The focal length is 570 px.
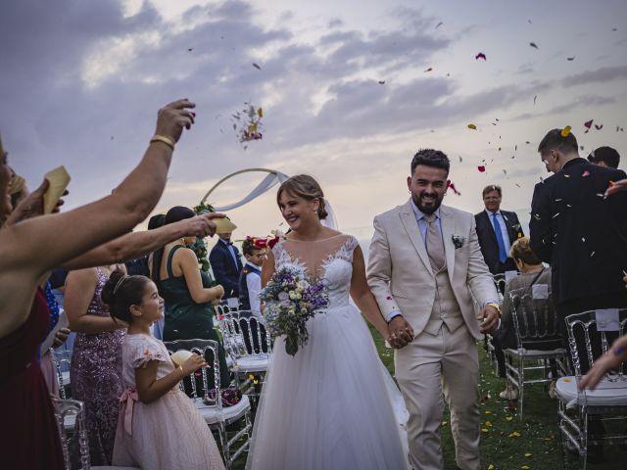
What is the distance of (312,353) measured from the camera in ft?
12.8

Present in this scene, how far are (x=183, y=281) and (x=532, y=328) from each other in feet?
11.7

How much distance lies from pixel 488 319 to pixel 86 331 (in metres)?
2.76

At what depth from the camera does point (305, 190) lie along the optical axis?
421 centimetres

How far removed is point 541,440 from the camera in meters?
5.24

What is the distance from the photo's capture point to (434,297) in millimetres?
4098

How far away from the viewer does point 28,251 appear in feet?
5.08

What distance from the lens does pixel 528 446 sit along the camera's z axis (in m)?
5.12

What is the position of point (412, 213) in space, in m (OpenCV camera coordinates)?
(0.75, -0.16, 4.30)

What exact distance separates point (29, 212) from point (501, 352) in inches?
248

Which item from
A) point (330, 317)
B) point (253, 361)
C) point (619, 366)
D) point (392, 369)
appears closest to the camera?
point (330, 317)

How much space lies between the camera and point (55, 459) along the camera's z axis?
80.0 inches

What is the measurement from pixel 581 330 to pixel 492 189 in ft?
12.3

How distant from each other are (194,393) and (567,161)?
3809 mm

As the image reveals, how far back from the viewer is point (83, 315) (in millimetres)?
3947

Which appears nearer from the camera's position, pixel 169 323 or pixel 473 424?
pixel 473 424

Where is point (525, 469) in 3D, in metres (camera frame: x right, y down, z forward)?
(1.70, 1.88, 4.60)

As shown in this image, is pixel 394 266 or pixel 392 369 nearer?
pixel 394 266

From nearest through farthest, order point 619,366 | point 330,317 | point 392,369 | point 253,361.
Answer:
point 330,317 < point 619,366 < point 253,361 < point 392,369

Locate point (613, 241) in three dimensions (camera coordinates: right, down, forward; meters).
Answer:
(2.45, 0.05, 4.67)

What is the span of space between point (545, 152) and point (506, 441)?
267 centimetres

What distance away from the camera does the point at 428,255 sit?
13.8ft

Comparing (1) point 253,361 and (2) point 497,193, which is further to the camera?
(2) point 497,193
